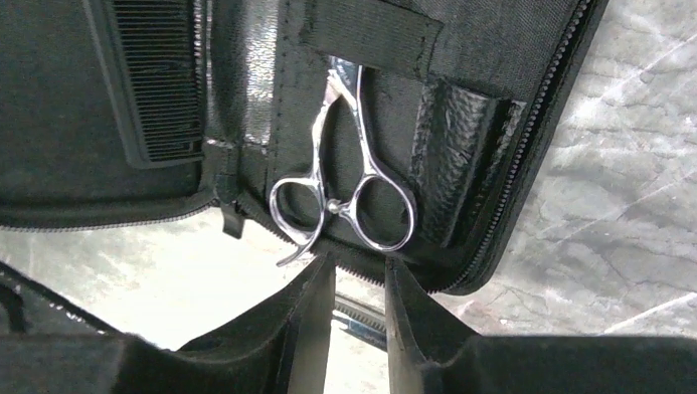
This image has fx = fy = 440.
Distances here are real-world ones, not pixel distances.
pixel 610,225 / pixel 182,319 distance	213 mm.
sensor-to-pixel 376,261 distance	169 mm.
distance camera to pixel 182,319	242 mm.
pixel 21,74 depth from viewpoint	139 mm.
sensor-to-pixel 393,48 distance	140 mm.
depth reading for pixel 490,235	145 mm.
